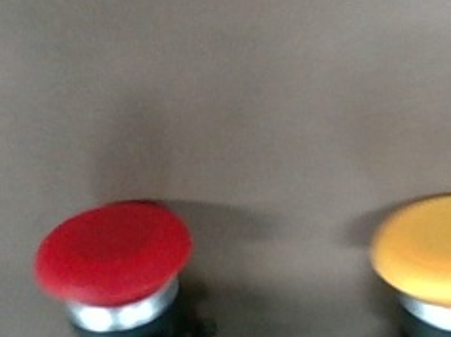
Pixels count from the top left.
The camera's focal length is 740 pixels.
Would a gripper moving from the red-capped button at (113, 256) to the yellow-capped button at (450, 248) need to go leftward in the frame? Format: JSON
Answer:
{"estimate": "no"}
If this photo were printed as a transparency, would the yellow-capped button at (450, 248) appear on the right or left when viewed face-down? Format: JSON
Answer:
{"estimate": "left"}
